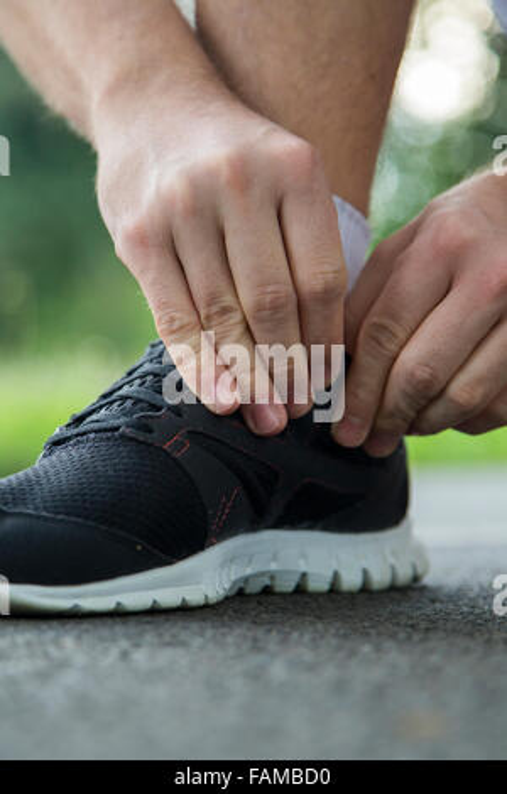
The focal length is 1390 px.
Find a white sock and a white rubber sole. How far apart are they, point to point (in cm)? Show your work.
White sock: at (352, 237), depth ≈ 82.5 cm
White rubber sole: at (247, 573), depth ≈ 79.8 cm
Offset across the image ≈ 20.6 cm
Depth offset = 82.5 - 79.8 = 2.7 cm
Straight-line distance = √(offset across the image² + depth offset²) = √(20.6² + 2.7²) = 20.8 cm
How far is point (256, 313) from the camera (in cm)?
70.5
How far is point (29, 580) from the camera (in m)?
0.704
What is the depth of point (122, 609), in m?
0.717
